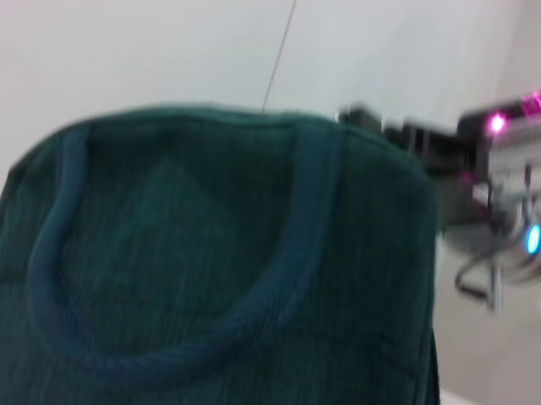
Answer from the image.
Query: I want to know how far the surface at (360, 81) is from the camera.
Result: 88.3 cm
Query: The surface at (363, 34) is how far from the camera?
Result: 85.2 cm
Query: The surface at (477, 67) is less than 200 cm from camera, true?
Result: Yes
